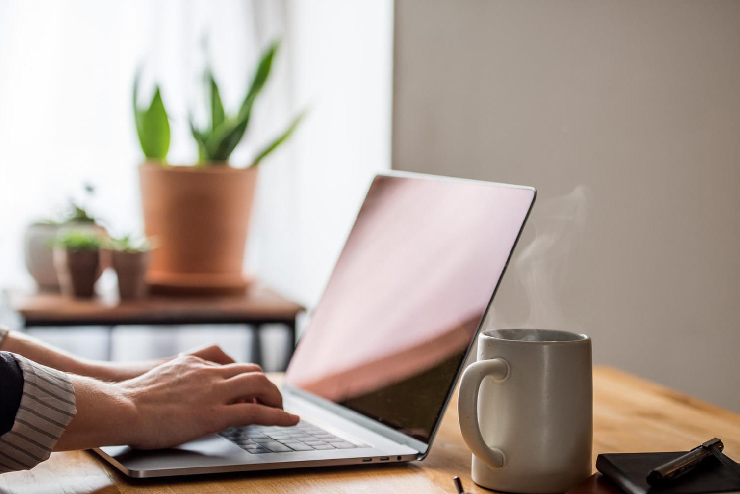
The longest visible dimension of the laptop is 0.42 m.
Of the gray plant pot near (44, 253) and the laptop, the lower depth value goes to the laptop.
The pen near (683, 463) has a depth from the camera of 0.98 m.
